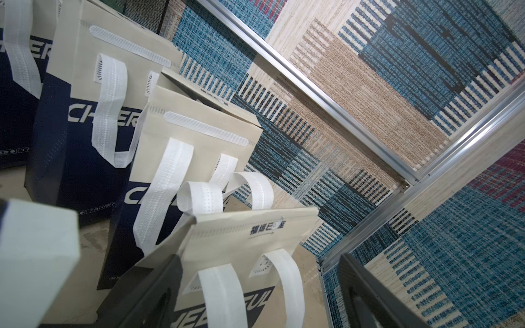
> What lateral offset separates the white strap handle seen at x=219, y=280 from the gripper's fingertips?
Left by 28mm.
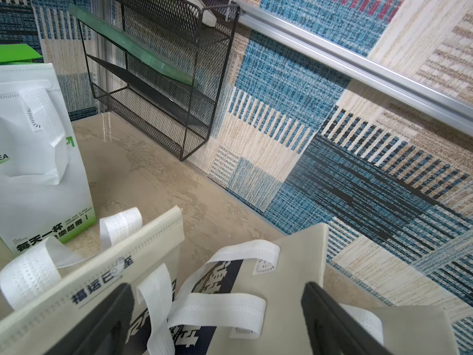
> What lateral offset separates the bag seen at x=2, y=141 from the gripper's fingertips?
Left by 239mm.
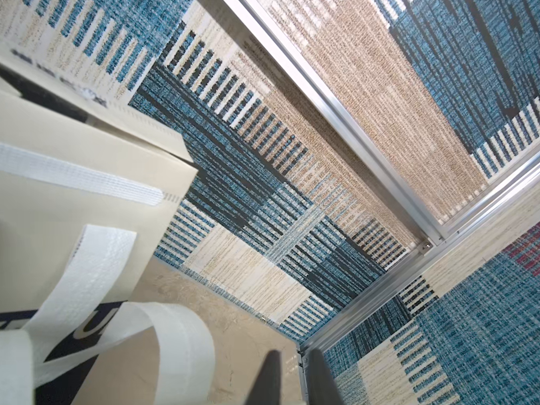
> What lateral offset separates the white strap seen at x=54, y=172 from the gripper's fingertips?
Left by 96mm.
